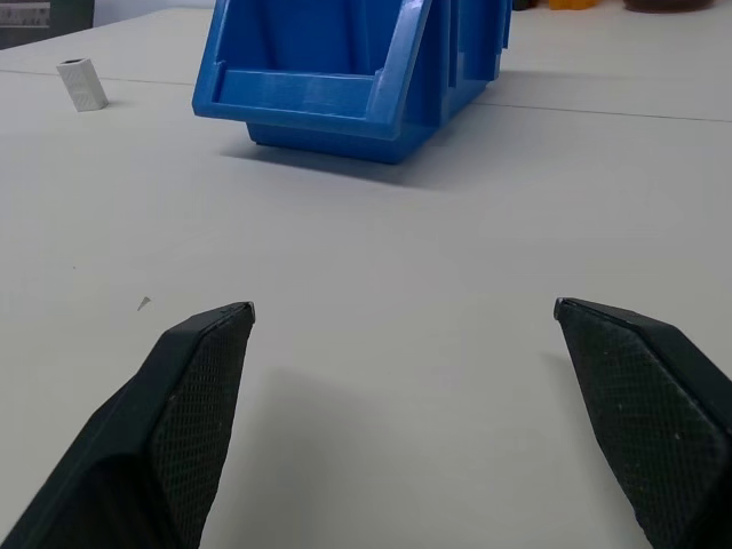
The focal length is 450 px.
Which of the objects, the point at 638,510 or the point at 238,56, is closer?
the point at 638,510

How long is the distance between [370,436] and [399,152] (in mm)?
154

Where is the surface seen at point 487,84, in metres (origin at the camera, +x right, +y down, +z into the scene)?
(0.089, -0.133, 0.312)

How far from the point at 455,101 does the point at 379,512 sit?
9.16 inches

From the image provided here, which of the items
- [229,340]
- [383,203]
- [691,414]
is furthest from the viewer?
[383,203]

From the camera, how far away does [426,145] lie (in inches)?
9.60

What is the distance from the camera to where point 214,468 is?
0.076 m

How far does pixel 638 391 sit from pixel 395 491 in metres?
0.054

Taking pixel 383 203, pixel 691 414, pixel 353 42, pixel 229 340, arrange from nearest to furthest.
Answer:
pixel 691 414
pixel 229 340
pixel 383 203
pixel 353 42

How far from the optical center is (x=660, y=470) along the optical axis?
66 mm

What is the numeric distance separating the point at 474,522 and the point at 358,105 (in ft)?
0.539

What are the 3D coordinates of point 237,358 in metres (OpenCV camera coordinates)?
(-0.025, 0.017, 0.090)

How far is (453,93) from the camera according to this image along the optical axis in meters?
0.254

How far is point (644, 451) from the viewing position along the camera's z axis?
0.070 metres

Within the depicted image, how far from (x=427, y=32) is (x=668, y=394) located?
0.190 m

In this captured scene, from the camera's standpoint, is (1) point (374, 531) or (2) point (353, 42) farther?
(2) point (353, 42)

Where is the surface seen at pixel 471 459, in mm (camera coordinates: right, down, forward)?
(25, 42, 102)

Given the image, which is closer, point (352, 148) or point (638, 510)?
point (638, 510)

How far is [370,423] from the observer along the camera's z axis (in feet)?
0.365

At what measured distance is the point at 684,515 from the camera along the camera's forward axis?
0.061 m

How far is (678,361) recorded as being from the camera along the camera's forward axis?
0.067m

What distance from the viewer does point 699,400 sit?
6.0 cm
